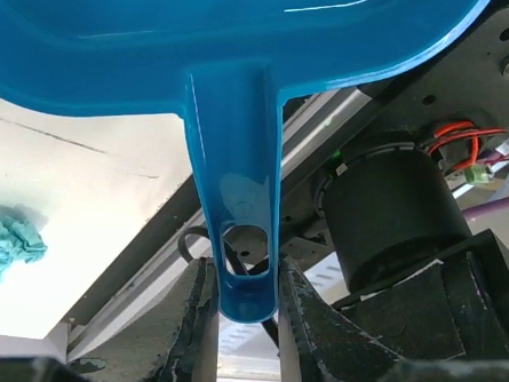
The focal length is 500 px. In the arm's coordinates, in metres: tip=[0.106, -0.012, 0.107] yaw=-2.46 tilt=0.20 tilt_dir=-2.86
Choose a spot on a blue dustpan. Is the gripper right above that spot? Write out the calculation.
Blue dustpan: pixel (198, 1)
Where the gripper would land: (251, 273)
Offset right in the image ≈ -0.005 m
Offset up in the image ≈ 0.066 m
Image right, in the arm's axes = (cos(yaw), sin(yaw)) = (cos(-2.46), sin(-2.46)) = (-0.777, -0.630)
Image up, in the arm's axes = (-sin(yaw), cos(yaw)) = (0.630, -0.777)
Move = offset right × image right + offset up × image up = -0.005 × (-0.777, -0.630) + 0.066 × (0.630, -0.777) = (0.045, -0.048) m
Target = tip + move = (0.106, -0.012) + (0.045, -0.048) = (0.151, -0.060) m
Length of the move = √(0.045² + (-0.048)²) = 0.066 m
Lined up (within 0.02 m)? 0.066 ≥ 0.02, so no
